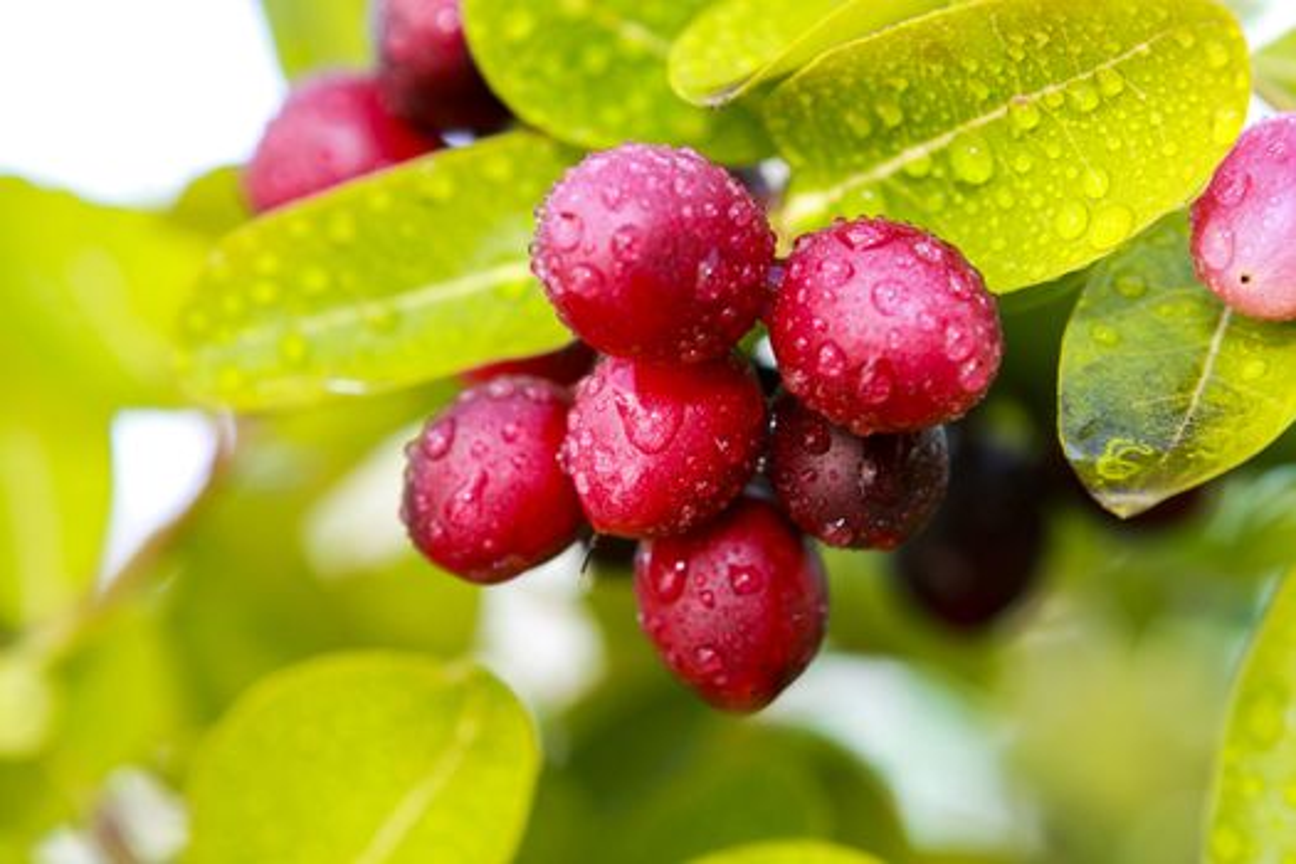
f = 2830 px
Range to the point at [1267, 391] in mm?
Answer: That's 228 mm.
How far back from the lens is the point at [509, 75] in mm?
Answer: Depth: 255 mm.
Looking at this photo, is the green leaf at [378, 282] farther from the camera than the cluster of red berries at [709, 411]? (yes/no)
Answer: Yes
Need the farther of the point at [346, 724] and the shiny red fruit at [655, 255] from the camera.
Answer: The point at [346, 724] lies farther out.
Distance of the shiny red fruit at [655, 255] relative to the green leaf at [378, 282] in mm?
Answer: About 57 mm.
Please determine how far apart the cluster of red berries at [709, 411] and the point at [509, 75] are. [mm]
Answer: Just about 48 mm.
Tell me the distance between the camera and the point at [1144, 317]. [mm]
Answer: Looks like 234 mm.
